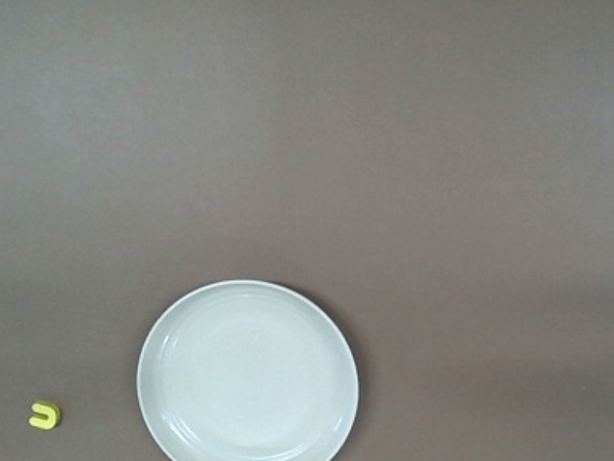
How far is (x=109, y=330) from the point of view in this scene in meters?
0.582

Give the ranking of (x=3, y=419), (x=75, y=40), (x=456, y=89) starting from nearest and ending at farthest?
(x=456, y=89) → (x=75, y=40) → (x=3, y=419)

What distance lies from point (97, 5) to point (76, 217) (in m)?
0.183

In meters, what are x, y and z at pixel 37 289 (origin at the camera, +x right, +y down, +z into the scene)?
(-0.247, 0.055, 0.587)

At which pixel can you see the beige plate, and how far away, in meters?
[250, 385], 0.565 meters

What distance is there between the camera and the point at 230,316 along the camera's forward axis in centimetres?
55.9

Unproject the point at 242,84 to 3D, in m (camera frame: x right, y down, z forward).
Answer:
(-0.053, -0.124, 0.545)

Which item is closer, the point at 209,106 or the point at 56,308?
the point at 209,106

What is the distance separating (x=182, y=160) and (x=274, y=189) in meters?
0.084

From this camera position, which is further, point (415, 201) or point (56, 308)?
point (56, 308)

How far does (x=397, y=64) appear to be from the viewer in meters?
0.528

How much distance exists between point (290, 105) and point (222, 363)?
0.239 meters

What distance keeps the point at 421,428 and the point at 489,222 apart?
0.201 metres

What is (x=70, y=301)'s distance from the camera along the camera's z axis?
1.916 feet

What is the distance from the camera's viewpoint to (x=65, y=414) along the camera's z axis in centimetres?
59.6

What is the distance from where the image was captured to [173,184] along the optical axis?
56.1 cm

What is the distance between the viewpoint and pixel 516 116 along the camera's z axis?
519 millimetres

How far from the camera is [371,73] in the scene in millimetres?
531
